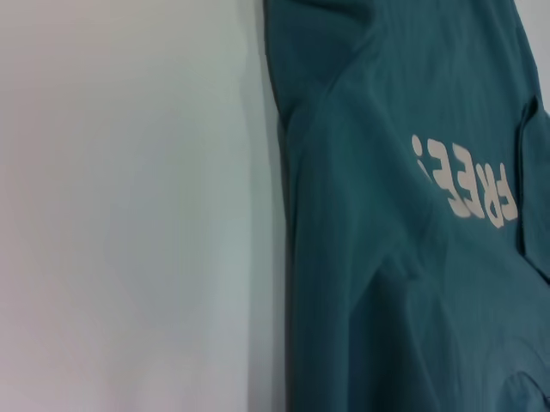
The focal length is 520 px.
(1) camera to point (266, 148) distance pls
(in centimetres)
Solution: 21.3 centimetres
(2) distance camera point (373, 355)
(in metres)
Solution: 0.211 metres
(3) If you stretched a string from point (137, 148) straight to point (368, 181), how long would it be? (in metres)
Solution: 0.114 metres
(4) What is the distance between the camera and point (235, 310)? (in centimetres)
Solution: 18.0 centimetres
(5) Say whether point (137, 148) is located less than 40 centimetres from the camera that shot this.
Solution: yes
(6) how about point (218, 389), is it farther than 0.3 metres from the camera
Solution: no
